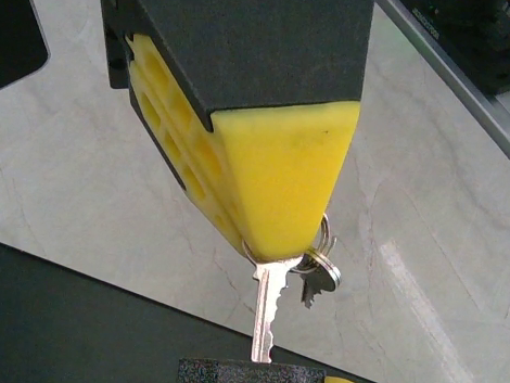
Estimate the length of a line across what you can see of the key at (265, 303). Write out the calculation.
Actual span ≈ 2.3 cm
Edges: (251, 349), (279, 260)
Span in pixels = √((279 − 251)² + (349 − 260)²) = 93 px
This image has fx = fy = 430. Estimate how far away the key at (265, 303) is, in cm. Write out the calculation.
Depth = focal length × actual span ÷ span in pixels = 430 × 2.3 ÷ 93 = 10.6 cm
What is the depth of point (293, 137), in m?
0.090
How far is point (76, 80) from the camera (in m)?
0.397
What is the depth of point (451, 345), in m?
0.274
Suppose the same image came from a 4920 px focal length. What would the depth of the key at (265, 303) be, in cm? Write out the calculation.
Depth = focal length × actual span ÷ span in pixels = 4920 × 2.3 ÷ 93 = 121.7 cm
